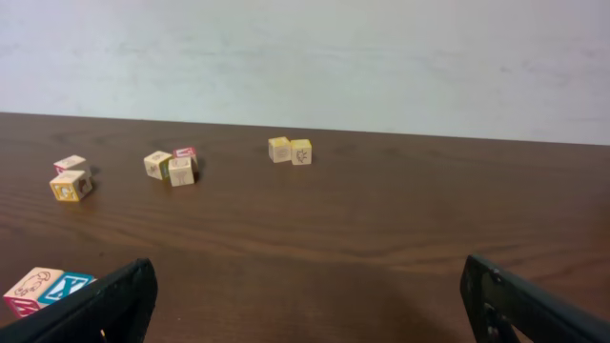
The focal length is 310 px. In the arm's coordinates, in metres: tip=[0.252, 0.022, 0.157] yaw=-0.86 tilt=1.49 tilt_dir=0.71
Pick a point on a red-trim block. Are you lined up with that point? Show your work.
Red-trim block: at (28, 288)
Spot straight below the gripper: below the picture
Gap right in the picture ≈ -0.226 m
Gap up in the picture ≈ 0.105 m
Picture right, in the arm's axes = (cos(yaw), sin(yaw)) = (cos(-0.86), sin(-0.86)) = (0.652, -0.758)
Picture up, in the arm's axes = (-sin(yaw), cos(yaw)) = (0.758, 0.652)
Move = gap right · picture right + gap up · picture up = -0.226 · (0.652, -0.758) + 0.105 · (0.758, 0.652) = (-0.068, 0.240) m
Target = tip + move = (0.252, 0.022) + (-0.068, 0.240) = (0.184, 0.262) m
Distance to move = √((-0.068)² + 0.240²) = 0.249 m
Lined up (within 0.02 m)? 0.249 ≥ 0.02, so no
